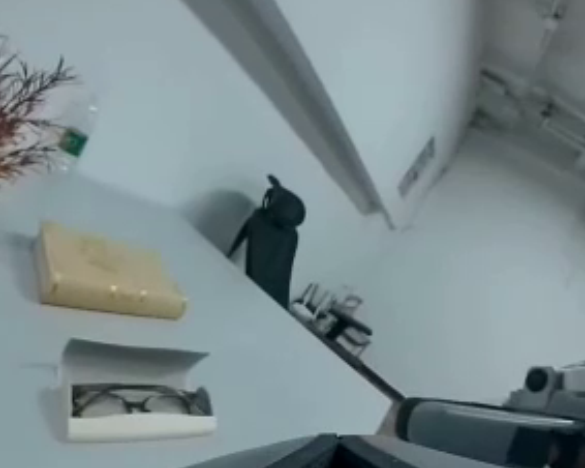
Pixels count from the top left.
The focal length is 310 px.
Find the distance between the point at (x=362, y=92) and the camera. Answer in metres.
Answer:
around 1.41 meters
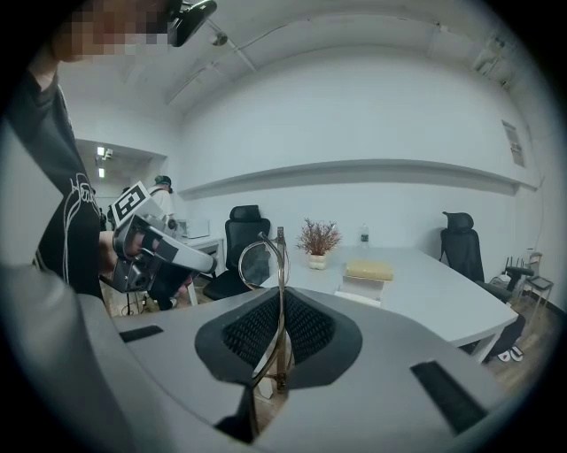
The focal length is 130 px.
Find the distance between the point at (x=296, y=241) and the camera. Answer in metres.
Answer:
around 1.31 meters
